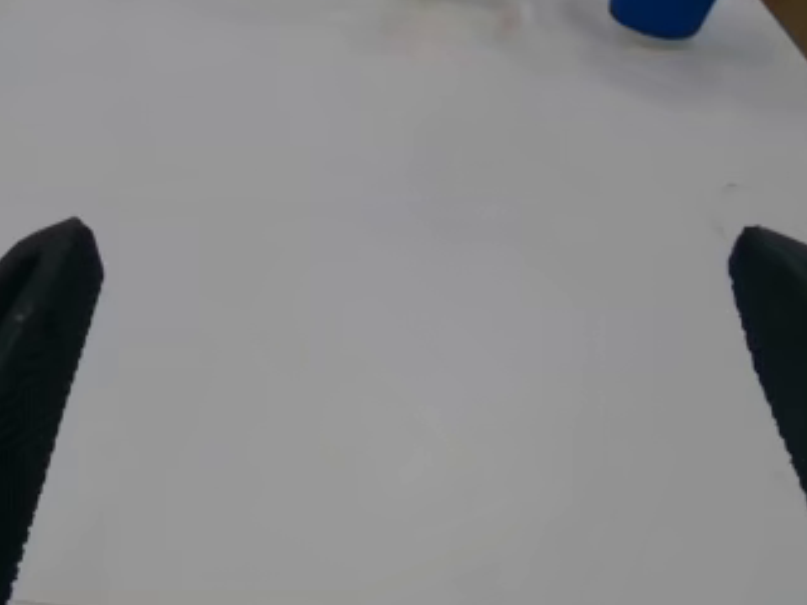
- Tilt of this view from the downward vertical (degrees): 46
